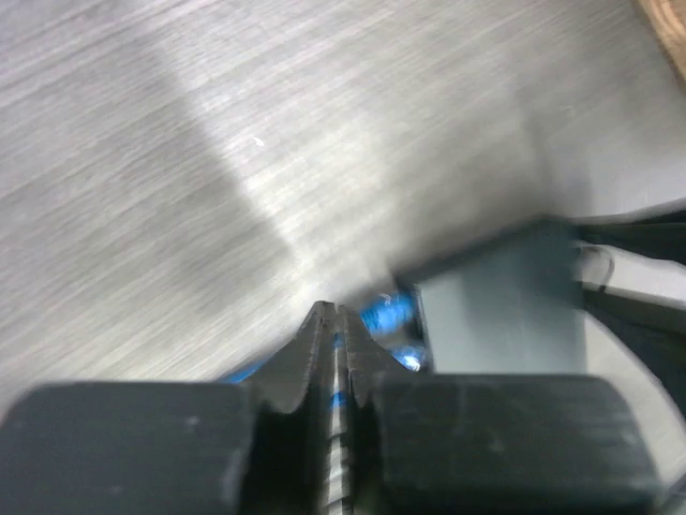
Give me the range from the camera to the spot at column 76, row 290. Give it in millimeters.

163

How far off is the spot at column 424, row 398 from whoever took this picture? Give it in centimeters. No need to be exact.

3

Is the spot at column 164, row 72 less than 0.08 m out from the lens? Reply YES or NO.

NO

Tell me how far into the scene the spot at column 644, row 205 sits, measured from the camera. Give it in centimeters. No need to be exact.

27

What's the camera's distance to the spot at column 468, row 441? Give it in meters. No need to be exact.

0.03

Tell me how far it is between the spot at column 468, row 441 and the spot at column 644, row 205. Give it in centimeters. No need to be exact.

31

